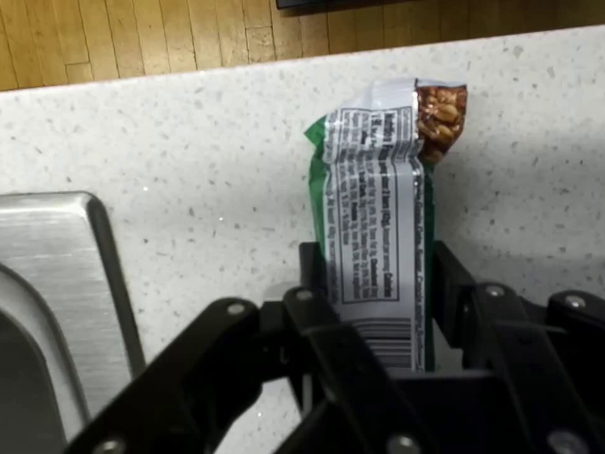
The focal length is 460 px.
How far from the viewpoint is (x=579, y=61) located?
0.172 meters

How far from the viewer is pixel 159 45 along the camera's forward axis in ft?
3.238

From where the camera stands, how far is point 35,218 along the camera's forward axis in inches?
7.36

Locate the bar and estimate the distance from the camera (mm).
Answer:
[375,188], 147 mm

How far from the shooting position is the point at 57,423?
0.223 meters

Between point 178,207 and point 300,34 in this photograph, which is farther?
point 300,34

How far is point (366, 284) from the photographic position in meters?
0.154

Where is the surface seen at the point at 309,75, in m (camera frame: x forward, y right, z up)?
(0.175, 0.003, 0.058)

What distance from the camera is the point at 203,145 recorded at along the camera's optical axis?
0.183 metres

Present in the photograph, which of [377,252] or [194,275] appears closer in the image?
[377,252]

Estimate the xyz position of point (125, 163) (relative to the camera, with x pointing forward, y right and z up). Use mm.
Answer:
(185, -72, 26)

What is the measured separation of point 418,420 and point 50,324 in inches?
7.30

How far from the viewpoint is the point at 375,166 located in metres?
0.149

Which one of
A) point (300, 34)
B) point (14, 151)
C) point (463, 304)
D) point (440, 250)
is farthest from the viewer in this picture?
point (300, 34)

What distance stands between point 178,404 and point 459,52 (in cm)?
15.4

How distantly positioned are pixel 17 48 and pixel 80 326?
1.048 metres

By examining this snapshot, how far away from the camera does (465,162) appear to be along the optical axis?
182mm

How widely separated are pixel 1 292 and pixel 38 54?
0.998m
